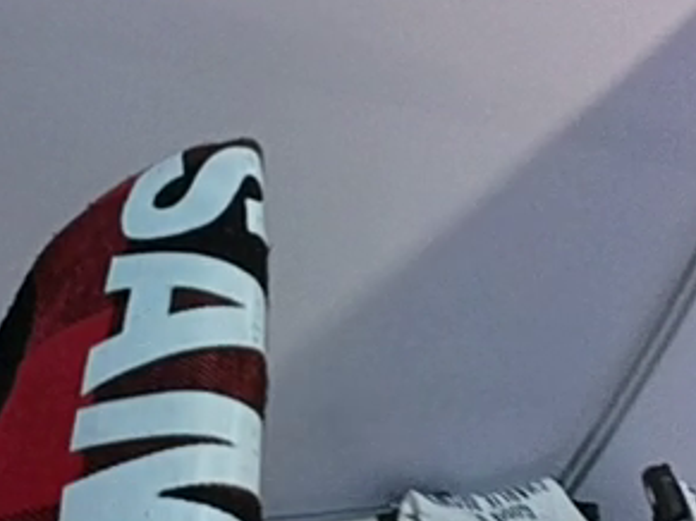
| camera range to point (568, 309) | 0.90 m |
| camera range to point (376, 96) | 0.63 m |
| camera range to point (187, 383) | 0.12 m |
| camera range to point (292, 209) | 0.66 m |
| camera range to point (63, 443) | 0.11 m |
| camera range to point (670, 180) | 0.86 m |
